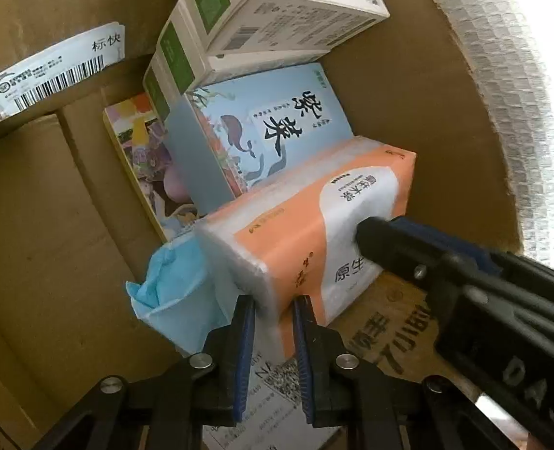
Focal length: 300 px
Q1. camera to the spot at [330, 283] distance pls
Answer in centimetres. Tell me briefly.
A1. It's about 14.6 cm away.

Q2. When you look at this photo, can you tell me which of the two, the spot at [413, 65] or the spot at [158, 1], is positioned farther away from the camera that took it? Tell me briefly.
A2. Looks like the spot at [413, 65].

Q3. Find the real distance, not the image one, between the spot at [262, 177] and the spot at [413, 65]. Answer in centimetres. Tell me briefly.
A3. 11.7 cm or so.

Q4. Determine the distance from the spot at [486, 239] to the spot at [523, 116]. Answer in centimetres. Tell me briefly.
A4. About 8.7 cm apart.

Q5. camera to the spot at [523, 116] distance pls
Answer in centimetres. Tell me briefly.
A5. About 12.3 cm from the camera.

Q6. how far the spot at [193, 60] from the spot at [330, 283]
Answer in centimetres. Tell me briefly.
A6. I'd say 13.6 cm.

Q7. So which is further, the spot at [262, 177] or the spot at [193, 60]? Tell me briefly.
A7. My answer is the spot at [262, 177].

